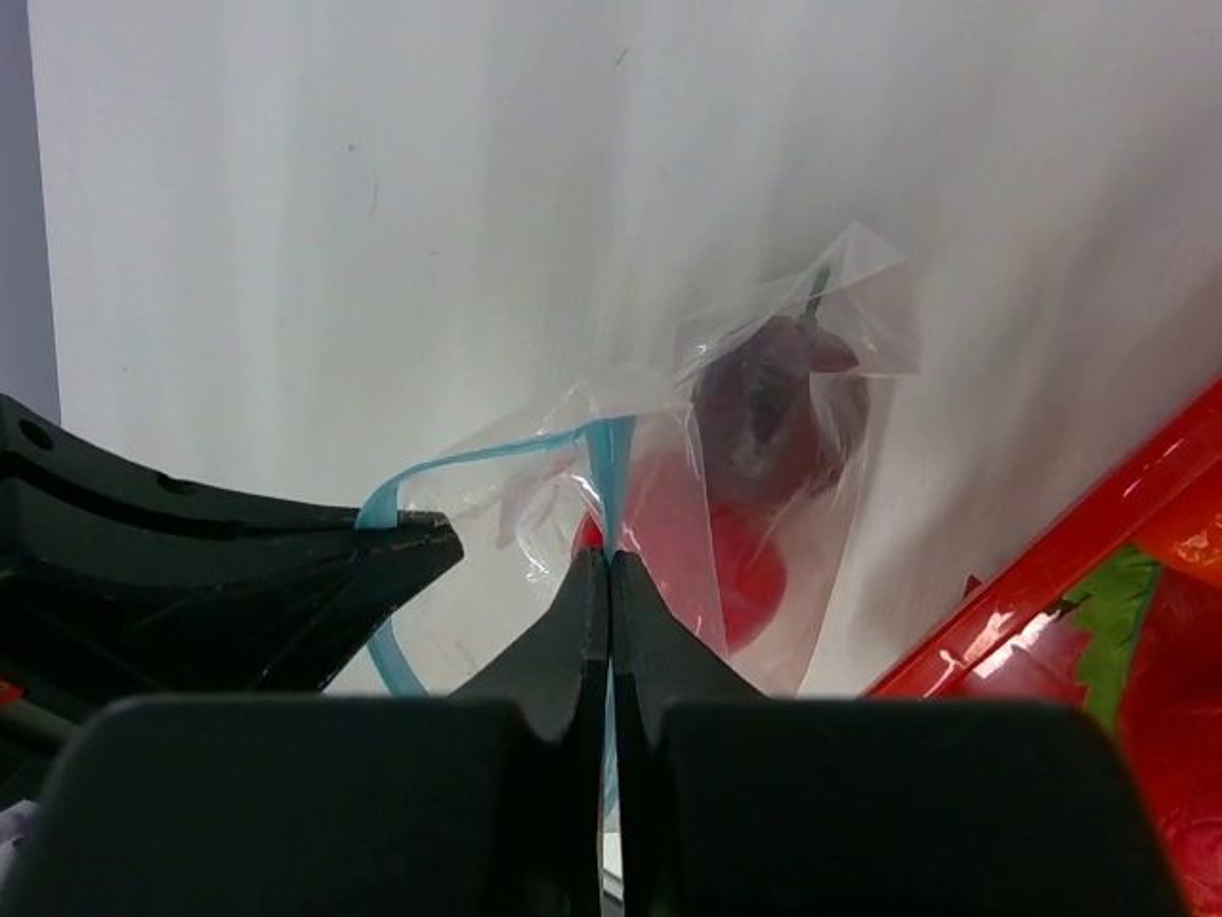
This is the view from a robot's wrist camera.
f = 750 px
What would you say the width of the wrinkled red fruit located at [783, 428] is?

That'd be about 6.7 centimetres.

